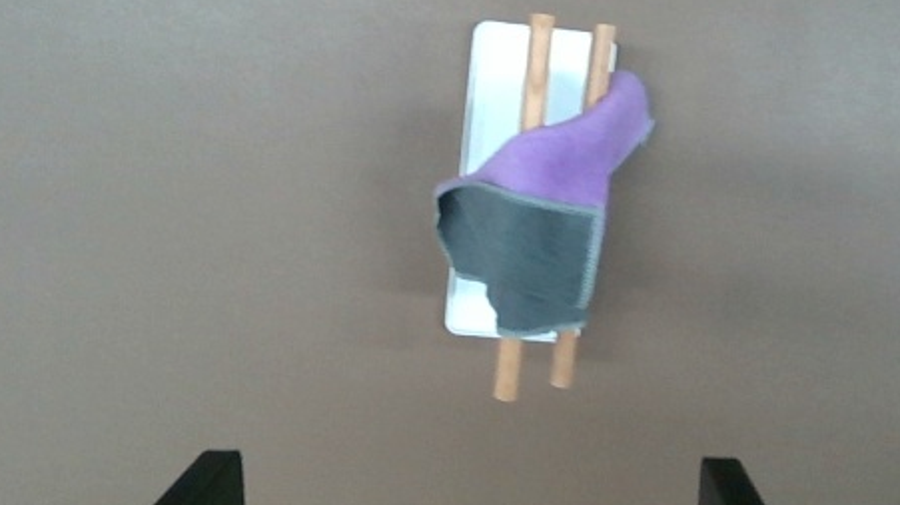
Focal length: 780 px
The rack at pixel (481, 68) has a depth from the camera of 0.577 m.
From the end effector fingertips to the towel at pixel (545, 202) it is 0.307 m.
In the camera picture, the jaws need to travel toward the rack at pixel (481, 68) by going up.
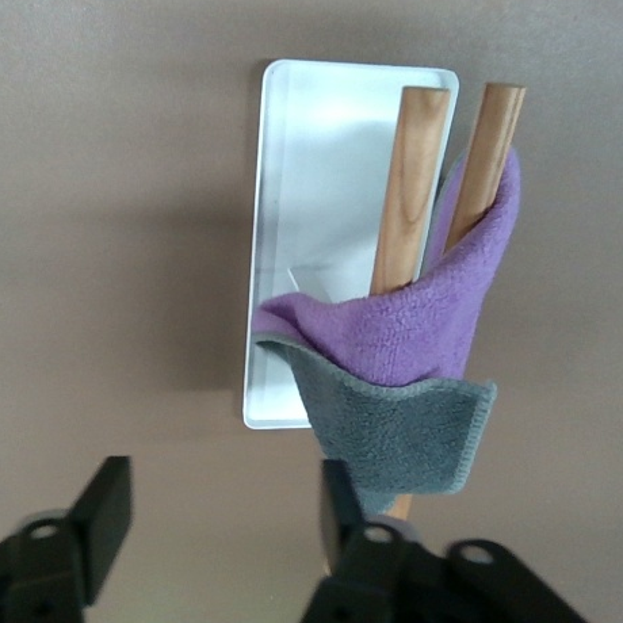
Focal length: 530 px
The towel at pixel (419, 333) has a depth from the camera of 0.197 m.
In the camera picture, the jaws need to travel toward the towel at pixel (419, 333) by going up.
